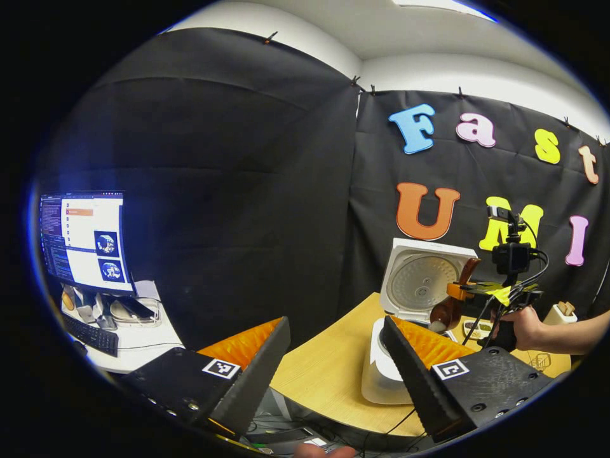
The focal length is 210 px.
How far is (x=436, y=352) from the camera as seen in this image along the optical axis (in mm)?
72

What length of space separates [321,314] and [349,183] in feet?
2.727

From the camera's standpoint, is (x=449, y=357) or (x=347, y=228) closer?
(x=449, y=357)

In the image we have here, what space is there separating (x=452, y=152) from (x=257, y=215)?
94.1cm

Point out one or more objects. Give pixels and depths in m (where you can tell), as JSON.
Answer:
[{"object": "table", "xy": [326, 362], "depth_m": 0.409}, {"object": "dark wooden spoon", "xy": [447, 311]}, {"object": "white rice cooker", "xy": [377, 372], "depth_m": 0.233}, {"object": "monitor", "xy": [84, 238]}]

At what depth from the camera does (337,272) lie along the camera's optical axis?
105.9 centimetres

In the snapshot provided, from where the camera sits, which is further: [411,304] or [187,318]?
[187,318]

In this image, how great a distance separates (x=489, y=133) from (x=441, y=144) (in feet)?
0.954

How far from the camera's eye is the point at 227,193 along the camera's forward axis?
66.8 cm

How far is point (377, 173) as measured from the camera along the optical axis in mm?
939

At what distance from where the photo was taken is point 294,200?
0.846m

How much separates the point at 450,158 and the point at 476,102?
0.461 metres

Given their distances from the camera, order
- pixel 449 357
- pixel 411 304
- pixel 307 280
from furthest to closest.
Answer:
pixel 307 280 > pixel 411 304 > pixel 449 357

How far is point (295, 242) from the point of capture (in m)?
0.885

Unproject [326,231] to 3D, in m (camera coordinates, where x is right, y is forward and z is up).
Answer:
(0.102, 0.973, -0.016)

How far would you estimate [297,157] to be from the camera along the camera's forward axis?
80.9cm

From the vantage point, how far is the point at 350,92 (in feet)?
2.935

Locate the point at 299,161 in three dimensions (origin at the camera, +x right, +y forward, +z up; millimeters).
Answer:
(-31, 820, 321)
